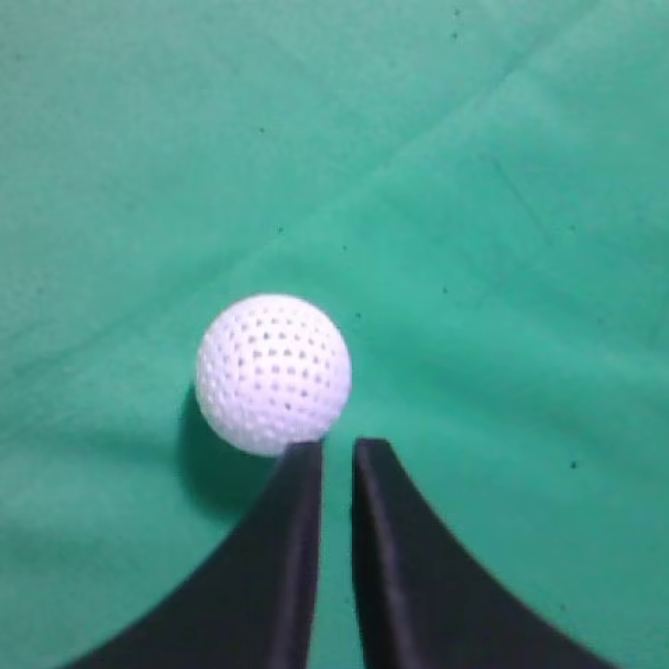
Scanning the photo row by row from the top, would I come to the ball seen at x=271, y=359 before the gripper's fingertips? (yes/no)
Yes.
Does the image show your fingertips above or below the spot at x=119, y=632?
Above.
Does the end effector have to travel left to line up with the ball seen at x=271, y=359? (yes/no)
Yes.
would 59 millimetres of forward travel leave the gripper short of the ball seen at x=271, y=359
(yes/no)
No.
